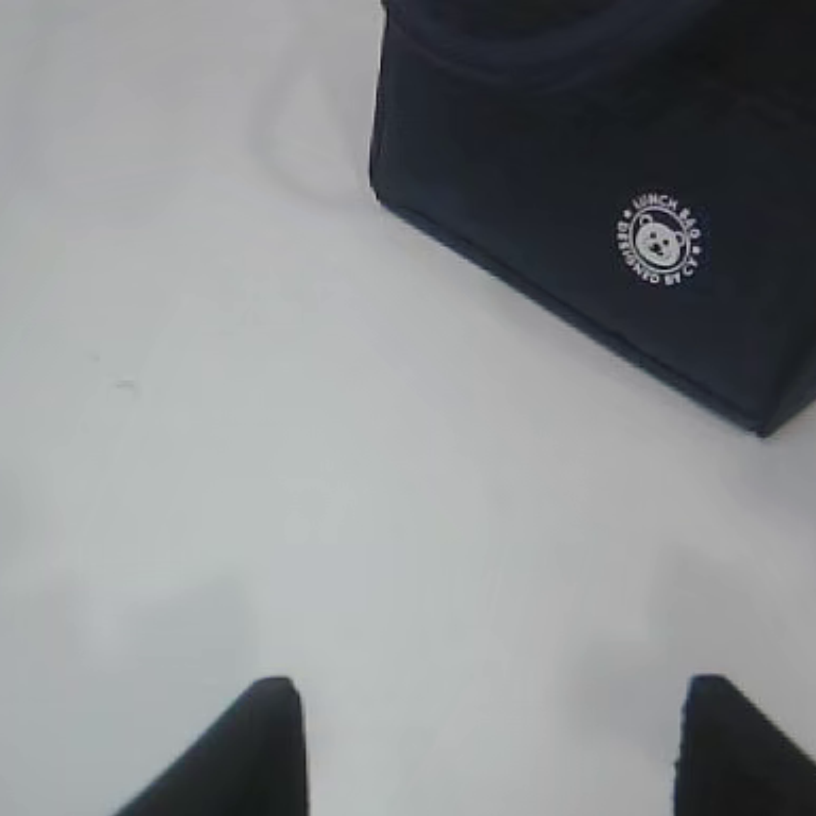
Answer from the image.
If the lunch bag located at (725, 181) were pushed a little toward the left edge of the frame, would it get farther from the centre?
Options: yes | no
no
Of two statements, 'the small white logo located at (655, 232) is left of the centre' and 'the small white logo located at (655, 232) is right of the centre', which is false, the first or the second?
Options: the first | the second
the first
